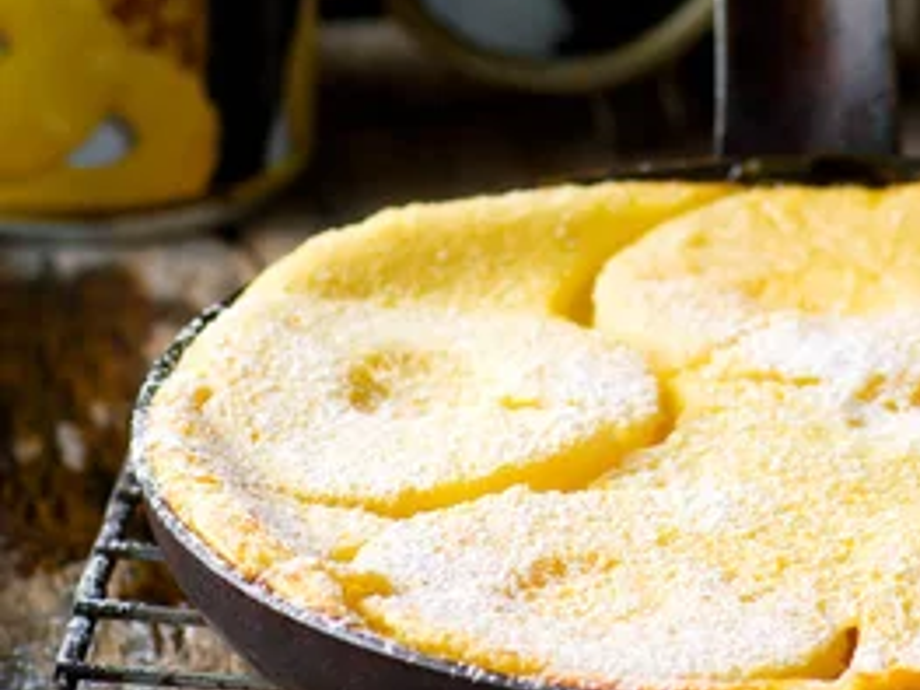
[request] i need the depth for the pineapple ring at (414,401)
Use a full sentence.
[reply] From the viewpoint of this photo, the pineapple ring at (414,401) is 659 millimetres away.
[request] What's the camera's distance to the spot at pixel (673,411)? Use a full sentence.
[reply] The image puts the spot at pixel (673,411) at a depth of 662 millimetres.
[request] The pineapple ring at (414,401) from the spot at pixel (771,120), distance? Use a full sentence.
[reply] The 3D distance between the pineapple ring at (414,401) and the spot at pixel (771,120) comes to 106 millimetres.
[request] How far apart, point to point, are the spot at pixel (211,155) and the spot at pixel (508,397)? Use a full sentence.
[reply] Taking depth into account, the spot at pixel (211,155) and the spot at pixel (508,397) are 181 millimetres apart.
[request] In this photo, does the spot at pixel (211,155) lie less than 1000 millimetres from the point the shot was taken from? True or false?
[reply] True
